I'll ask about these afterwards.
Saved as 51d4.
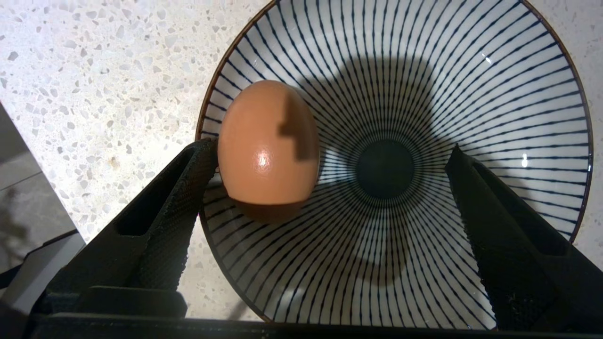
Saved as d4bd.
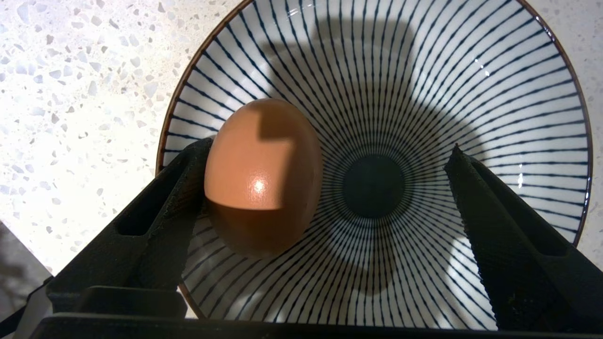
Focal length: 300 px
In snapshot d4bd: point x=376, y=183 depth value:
15.4 cm
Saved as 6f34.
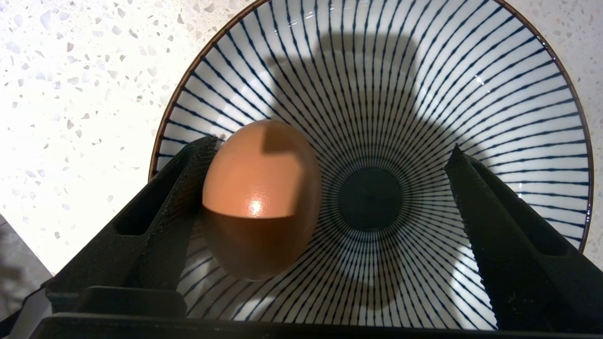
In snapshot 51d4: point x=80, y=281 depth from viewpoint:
6.2 cm
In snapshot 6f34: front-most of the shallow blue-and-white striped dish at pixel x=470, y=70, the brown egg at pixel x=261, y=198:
the brown egg
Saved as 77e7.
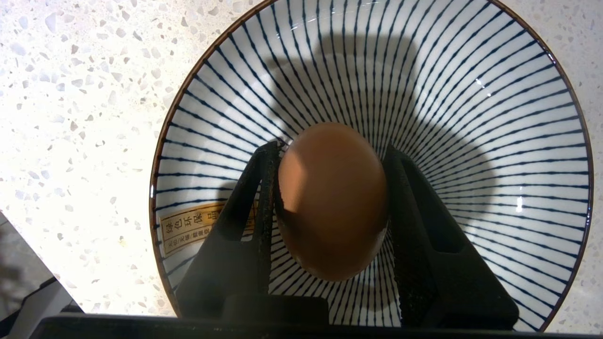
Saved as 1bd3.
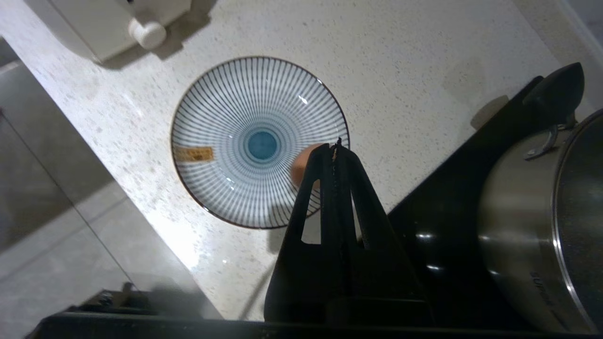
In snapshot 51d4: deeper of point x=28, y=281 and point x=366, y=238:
point x=28, y=281
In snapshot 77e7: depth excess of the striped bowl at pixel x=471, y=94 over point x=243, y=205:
4.9 cm
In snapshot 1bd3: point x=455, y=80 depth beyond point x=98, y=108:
10.1 cm
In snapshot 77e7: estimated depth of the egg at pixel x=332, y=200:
10.2 cm
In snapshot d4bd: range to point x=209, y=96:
12.7 cm
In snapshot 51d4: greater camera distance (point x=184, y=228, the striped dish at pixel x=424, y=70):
the striped dish at pixel x=424, y=70
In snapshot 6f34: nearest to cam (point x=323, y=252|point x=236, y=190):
point x=236, y=190
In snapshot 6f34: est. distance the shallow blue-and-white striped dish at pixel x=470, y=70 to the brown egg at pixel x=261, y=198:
11.5 cm
